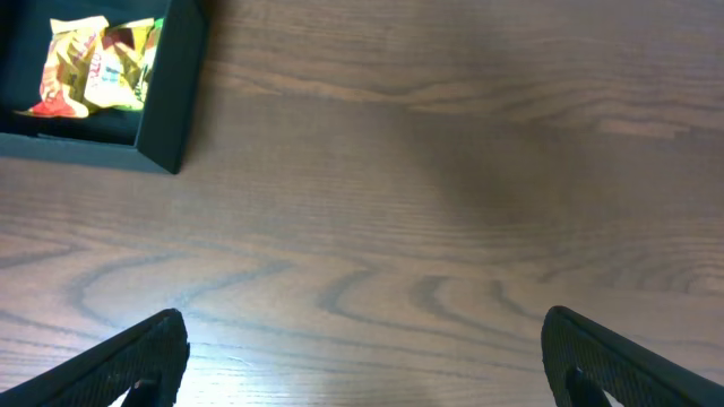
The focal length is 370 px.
Estimate the camera's range to the spot at (195, 226).
A) 62.9 cm
B) 36.0 cm
C) 20.6 cm
D) 109.9 cm
B) 36.0 cm
What depth would a depth sensor at the camera report for the spot at (295, 144)?
A) 75.4 cm
B) 38.7 cm
B) 38.7 cm
Tell me the distance from the viewpoint to the spot at (549, 257).
A) 22.5 cm
B) 13.0 cm
C) 38.8 cm
C) 38.8 cm
From this vantage point, how far off is the spot at (139, 179)?
A) 63.5 cm
B) 36.4 cm
B) 36.4 cm
Please verify whether the lens is less than 20 cm from the spot at (373, 253).
A) Yes
B) No
B) No
